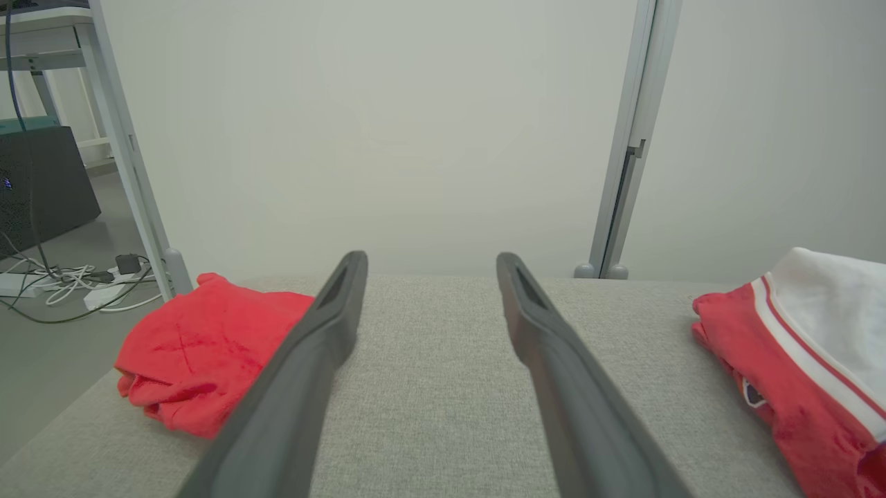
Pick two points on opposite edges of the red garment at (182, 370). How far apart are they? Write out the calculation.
Physical size ~ 12.5 cm
Endpoints: (149, 416), (243, 288)
Size in pixels = sqrt((243 - 149)**2 + (416 - 288)**2) = 159 px
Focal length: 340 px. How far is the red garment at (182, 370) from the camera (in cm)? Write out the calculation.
Distance from the camera = focal length * physical size / size in pixels = 340 * 12.5 / 159 = 26.7 cm
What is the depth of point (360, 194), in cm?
71.0
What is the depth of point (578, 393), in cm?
6.4
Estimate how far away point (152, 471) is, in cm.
21.1
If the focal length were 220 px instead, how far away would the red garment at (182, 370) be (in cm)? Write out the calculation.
Distance from the camera = focal length * physical size / size in pixels = 220 * 12.5 / 159 = 17.3 cm
